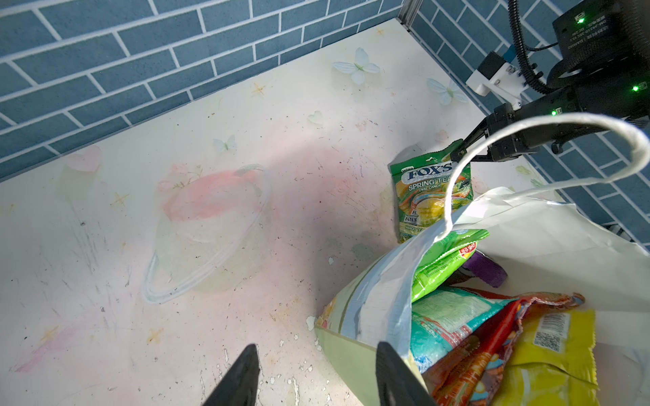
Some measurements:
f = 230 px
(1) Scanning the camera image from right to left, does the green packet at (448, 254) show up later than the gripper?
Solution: No
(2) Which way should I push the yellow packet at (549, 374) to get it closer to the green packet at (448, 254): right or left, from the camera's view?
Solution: Left
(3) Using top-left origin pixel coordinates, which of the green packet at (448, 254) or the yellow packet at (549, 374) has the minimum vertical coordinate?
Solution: The green packet
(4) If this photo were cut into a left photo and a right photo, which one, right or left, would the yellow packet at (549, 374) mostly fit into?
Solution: Right
